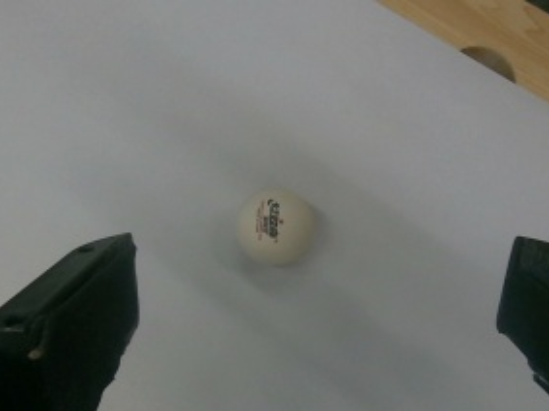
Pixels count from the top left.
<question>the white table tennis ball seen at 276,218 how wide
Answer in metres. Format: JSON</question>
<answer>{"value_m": 0.039}</answer>
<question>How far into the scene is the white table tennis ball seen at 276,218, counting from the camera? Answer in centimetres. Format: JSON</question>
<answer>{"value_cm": 20.2}</answer>
